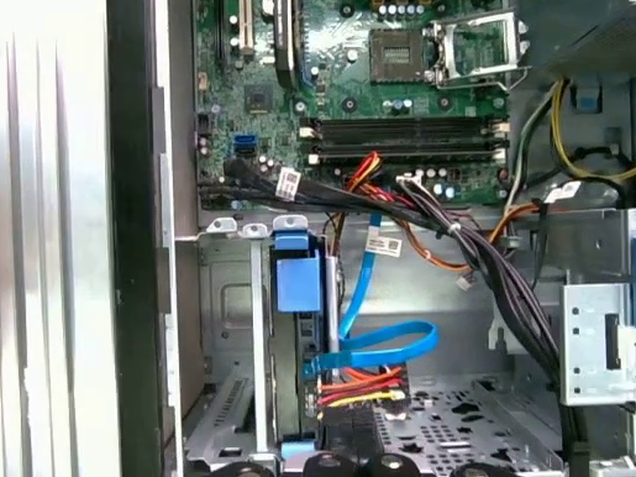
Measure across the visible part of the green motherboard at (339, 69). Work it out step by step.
Actual size ≈ 22.2 cm
Edges: (195, 69), (479, 69)
Size in pixels = 479 − 195 = 284 px
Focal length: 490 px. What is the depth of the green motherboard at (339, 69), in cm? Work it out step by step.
Distance = focal length × actual size ÷ size in pixels = 490 × 22.2 ÷ 284 = 38.3 cm
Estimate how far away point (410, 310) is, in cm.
40.2
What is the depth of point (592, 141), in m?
0.396
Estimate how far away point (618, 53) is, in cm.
32.2
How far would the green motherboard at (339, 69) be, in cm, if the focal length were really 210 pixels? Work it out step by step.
Distance = focal length × actual size ÷ size in pixels = 210 × 22.2 ÷ 284 = 16.4 cm
